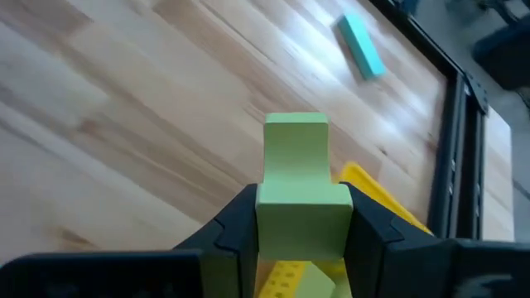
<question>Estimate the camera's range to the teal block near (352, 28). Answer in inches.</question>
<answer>That's 14 in.</answer>
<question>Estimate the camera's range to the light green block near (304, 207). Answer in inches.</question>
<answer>That's 4 in.</answer>
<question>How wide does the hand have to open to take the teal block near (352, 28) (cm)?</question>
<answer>I'd estimate 3 cm.</answer>
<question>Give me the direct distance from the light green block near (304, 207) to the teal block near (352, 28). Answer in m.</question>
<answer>I get 0.33 m.</answer>
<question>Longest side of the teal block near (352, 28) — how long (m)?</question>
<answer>My estimate is 0.09 m.</answer>
